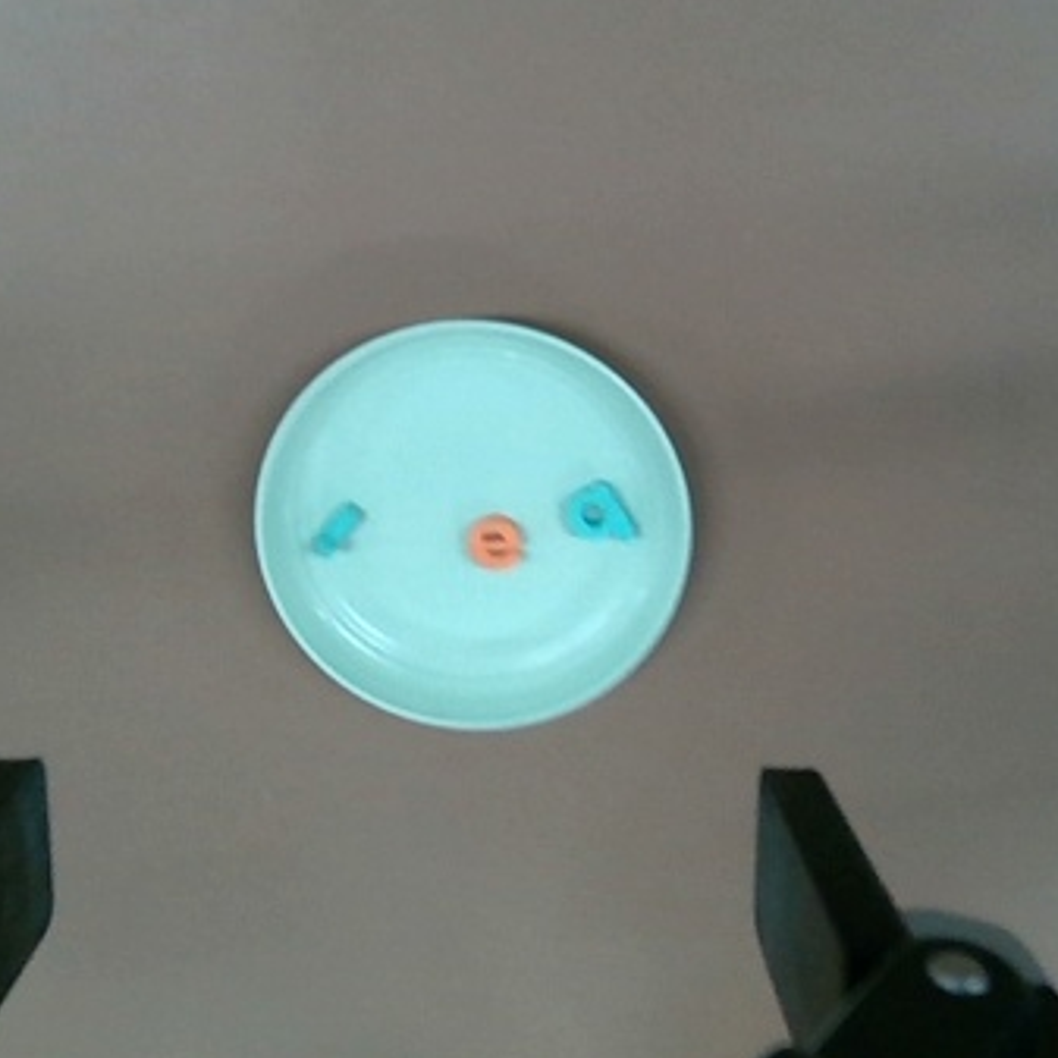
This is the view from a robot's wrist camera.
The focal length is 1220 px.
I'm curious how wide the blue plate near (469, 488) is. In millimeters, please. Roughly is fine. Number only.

199

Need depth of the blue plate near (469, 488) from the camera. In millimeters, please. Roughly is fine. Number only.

570

